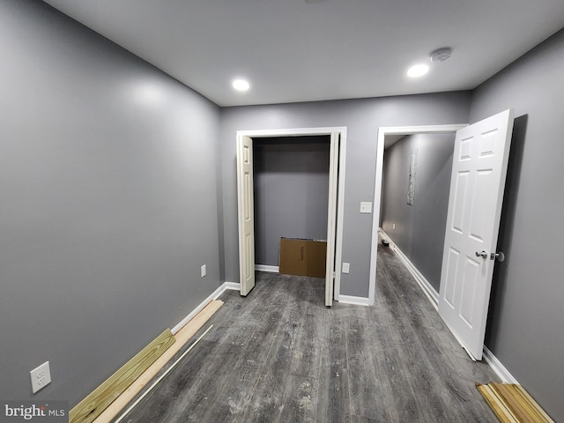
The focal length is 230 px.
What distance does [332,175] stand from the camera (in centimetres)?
246

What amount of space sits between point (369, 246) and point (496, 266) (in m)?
1.08

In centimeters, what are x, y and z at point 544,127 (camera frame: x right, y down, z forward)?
(164, -53, 144)

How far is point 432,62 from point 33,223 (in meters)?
2.68

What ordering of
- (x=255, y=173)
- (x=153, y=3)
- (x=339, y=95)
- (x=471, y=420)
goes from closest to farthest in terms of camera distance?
(x=153, y=3) < (x=471, y=420) < (x=339, y=95) < (x=255, y=173)

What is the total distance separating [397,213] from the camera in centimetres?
497

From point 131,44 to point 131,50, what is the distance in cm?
9

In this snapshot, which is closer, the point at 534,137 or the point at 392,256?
the point at 534,137

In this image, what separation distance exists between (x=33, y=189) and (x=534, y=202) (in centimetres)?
290

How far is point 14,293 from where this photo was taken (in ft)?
3.54

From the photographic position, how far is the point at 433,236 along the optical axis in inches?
119

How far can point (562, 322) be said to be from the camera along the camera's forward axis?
127 cm

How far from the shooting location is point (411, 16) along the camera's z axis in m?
1.24

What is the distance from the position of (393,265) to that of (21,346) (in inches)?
169

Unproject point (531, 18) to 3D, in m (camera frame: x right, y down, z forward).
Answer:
(1.35, -1.04, 1.24)

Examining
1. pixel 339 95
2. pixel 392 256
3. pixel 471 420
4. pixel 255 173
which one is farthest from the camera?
pixel 392 256

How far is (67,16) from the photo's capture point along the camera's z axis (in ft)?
4.09

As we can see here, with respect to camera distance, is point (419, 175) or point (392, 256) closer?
point (419, 175)

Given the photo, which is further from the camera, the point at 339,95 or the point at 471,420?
the point at 339,95

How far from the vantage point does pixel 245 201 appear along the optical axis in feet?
9.05

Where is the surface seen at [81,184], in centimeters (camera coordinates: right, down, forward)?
(-117, -16, 134)

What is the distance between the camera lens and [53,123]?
3.93ft

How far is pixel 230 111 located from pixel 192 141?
76 cm
